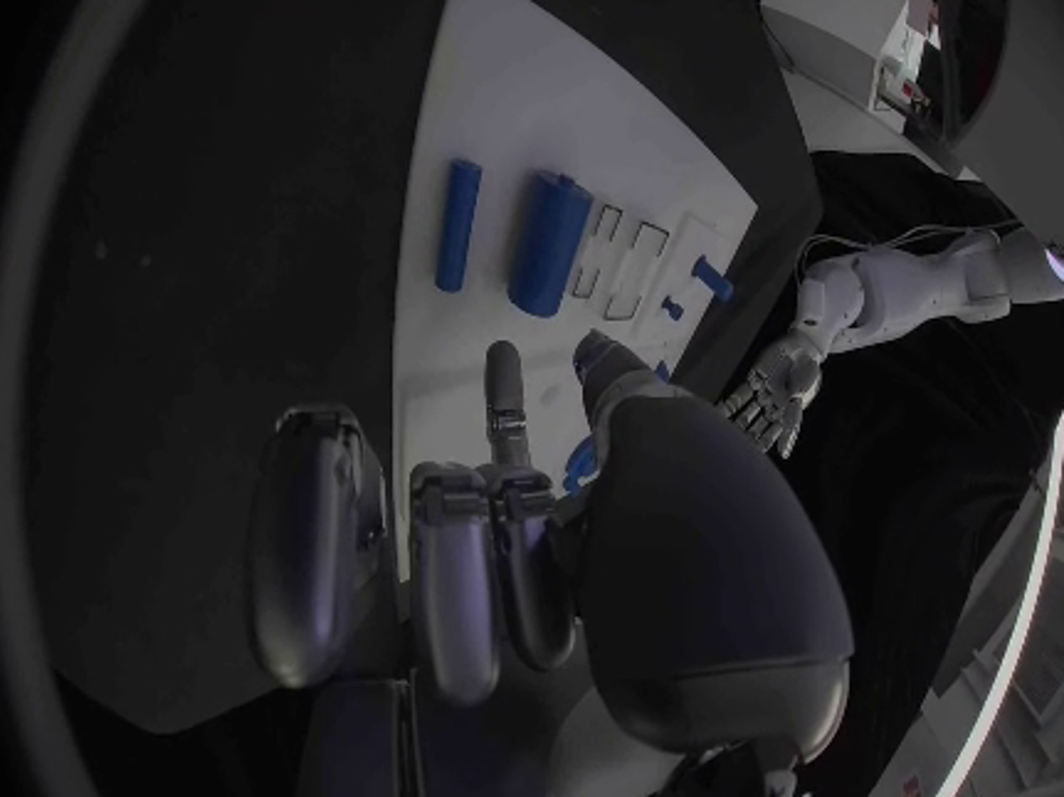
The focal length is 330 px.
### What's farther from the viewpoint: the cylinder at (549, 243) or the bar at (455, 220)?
The cylinder

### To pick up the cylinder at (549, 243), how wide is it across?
3.1 cm

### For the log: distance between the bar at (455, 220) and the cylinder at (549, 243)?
4.9 cm

